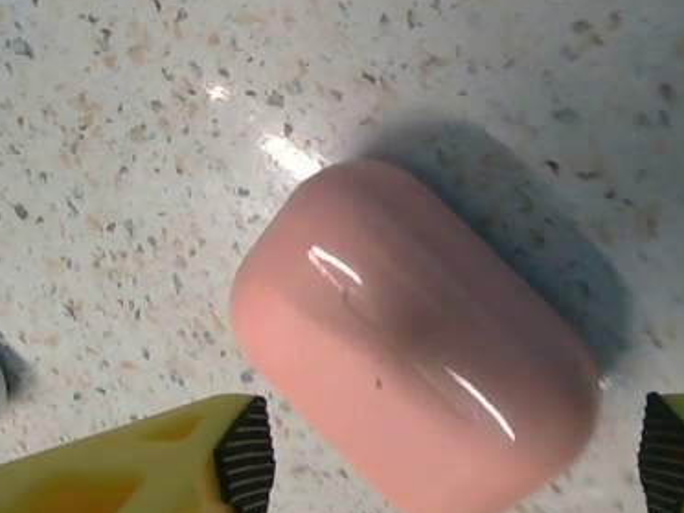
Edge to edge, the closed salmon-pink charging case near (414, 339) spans 57mm.
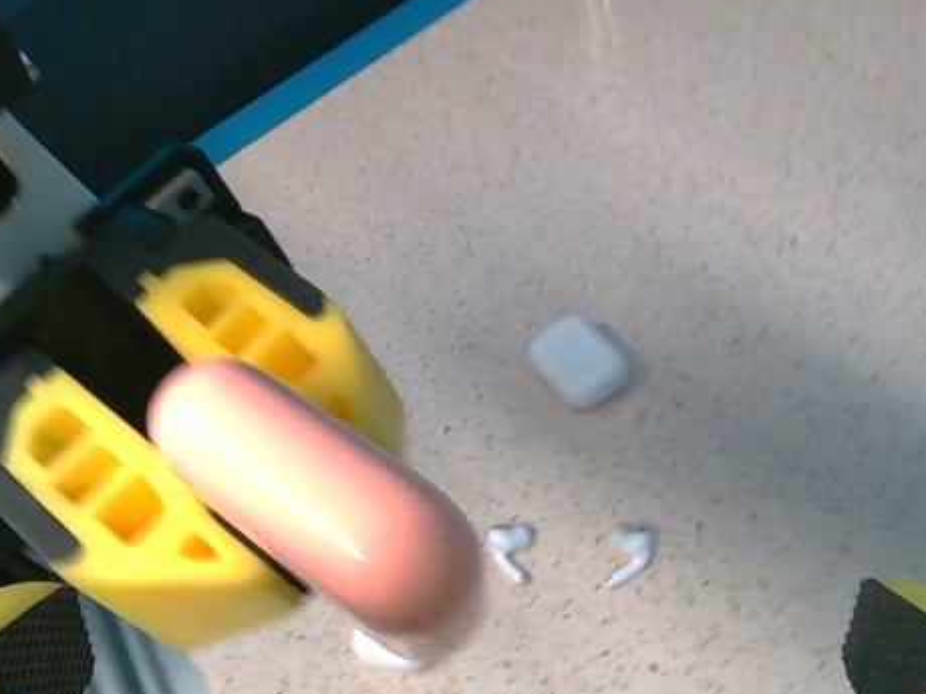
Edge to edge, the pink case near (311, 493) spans 22mm.
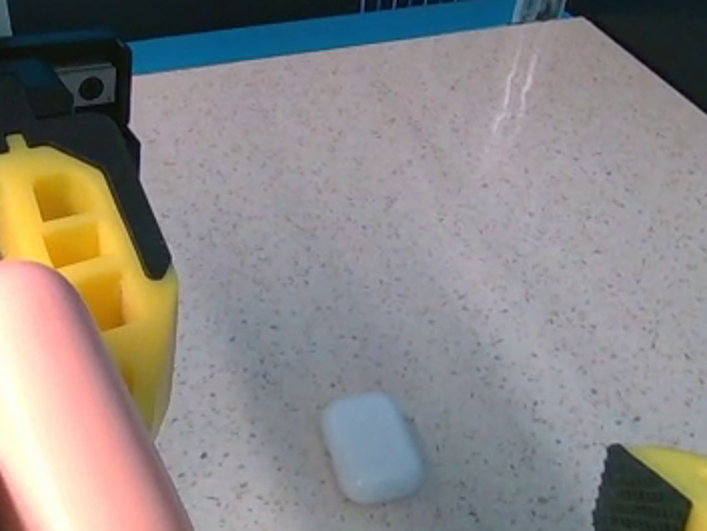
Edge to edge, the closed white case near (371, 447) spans 45mm.
